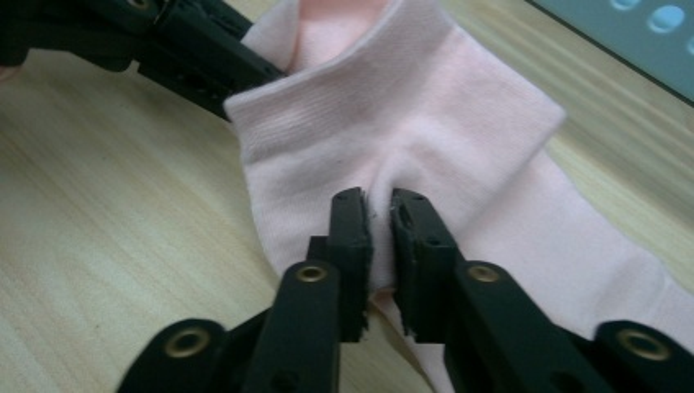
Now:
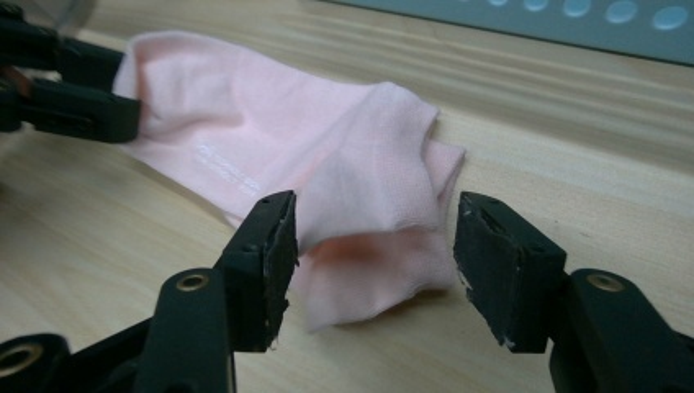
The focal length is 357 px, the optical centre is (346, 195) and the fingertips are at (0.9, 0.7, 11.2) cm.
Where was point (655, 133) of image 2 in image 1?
out of view
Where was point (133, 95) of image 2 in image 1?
[283, 64]
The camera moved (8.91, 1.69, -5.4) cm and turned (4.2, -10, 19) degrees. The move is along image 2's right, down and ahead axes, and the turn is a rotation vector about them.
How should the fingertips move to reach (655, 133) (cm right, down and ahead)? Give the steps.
Match in image 1: out of view, so can't triangulate
Depth ≈ 13.6 cm
Right of the camera = (x − centre x) × depth ÷ focal length = (655 − 346) × 13.6 ÷ 357 = 11.8 cm
Down from the camera = (y − centre y) × depth ÷ focal length = (133 − 195) × 13.6 ÷ 357 = -2.4 cm
Offset = (right, down, depth) − fingertips = (11.8, -2.4, 13.6) − (0.9, 0.7, 11.2) = (10.9, -3.1, 2.4) cm
Between the fingers? no
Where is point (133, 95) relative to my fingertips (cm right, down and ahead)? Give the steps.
Match in image 1: (283, 64)
Lens distortion: small
Without the rotation = (283, 64) rotated by (-4.2, 10, -19) degrees = (312, 112)
Parallax in x = 312 − 133 = 179 px
Pixels from centre = 312 − 346 = -34 px
Depth = (focal length × move right − pixels from centre × move ahead) ÷ parallax = (357 × 8.91 − (-34) × (-5.4)) ÷ 179 = (3180.87 − 183.6) ÷ 179 = 2997.27 ÷ 179 = 16.7 cm
Right of the camera = (x − centre x) × depth ÷ focal length = (133 − 346) × 16.7 ÷ 357 = -10.0 cm
Down from the camera = (y − centre y) × depth ÷ focal length = (95 − 195) × 16.7 ÷ 357 = -4.7 cm
Offset = (right, down, depth) − fingertips = (-10.0, -4.7, 16.7) − (0.9, 0.7, 11.2) = (-10.9, -5.4, 5.5) cm
Between the fingers? no
